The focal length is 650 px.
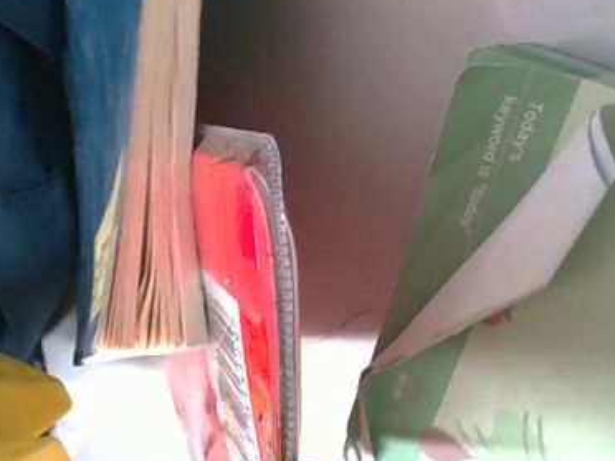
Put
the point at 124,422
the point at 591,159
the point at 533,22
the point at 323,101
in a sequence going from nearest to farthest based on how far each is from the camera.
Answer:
1. the point at 591,159
2. the point at 533,22
3. the point at 323,101
4. the point at 124,422

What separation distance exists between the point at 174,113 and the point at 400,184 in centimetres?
5.2

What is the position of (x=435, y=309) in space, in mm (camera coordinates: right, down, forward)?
(21, 13, 109)

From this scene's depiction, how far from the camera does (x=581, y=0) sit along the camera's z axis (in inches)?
4.25

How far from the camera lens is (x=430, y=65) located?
0.132 meters

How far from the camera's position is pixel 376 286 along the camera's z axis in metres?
0.156

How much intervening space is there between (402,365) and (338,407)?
5.9cm

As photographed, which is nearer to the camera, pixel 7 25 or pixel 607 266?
pixel 607 266

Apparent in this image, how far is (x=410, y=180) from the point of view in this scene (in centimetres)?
14.1

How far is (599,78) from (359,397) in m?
0.072

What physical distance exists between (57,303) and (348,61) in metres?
0.199

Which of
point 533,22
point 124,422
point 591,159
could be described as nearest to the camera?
point 591,159

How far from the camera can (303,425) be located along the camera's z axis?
7.44 inches

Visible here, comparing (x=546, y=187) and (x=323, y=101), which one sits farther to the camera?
(x=323, y=101)

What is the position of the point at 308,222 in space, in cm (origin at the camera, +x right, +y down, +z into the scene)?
(0.0, -0.2, 16.9)

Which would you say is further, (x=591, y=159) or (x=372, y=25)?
(x=372, y=25)

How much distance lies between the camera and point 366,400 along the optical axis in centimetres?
12.8

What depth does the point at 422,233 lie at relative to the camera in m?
0.113

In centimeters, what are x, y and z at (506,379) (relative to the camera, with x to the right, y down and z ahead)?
(3.3, 2.5, 10.8)

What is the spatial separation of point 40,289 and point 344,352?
154mm

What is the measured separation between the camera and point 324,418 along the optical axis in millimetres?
180

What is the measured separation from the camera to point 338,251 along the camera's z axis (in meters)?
0.163
